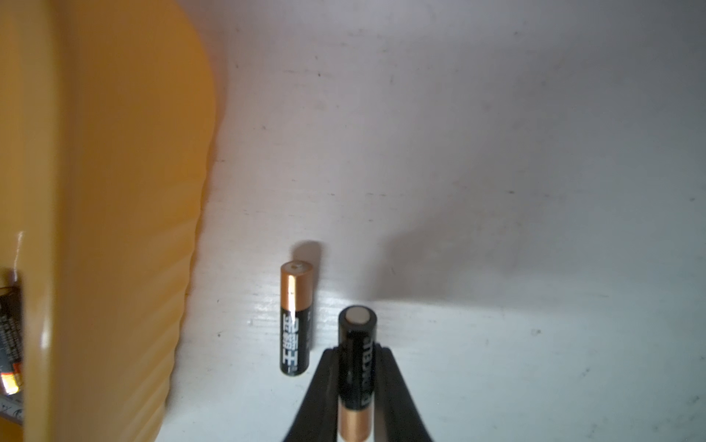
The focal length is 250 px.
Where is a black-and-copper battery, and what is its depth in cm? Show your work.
Pixel: (298, 270)
Opposite edges: (296, 375), (297, 260)
Apparent size = sqrt((297 - 296)^2 + (375 - 260)^2) = 115 px
Actual size: about 4.9 cm
Distance from the camera = focal length * actual size / apparent size = 250 * 4.9 / 115 = 10.7 cm
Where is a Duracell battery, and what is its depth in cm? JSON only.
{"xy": [356, 318], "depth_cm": 8.4}
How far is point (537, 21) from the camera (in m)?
0.085
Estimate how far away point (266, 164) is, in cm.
10.1
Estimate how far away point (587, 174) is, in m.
0.094
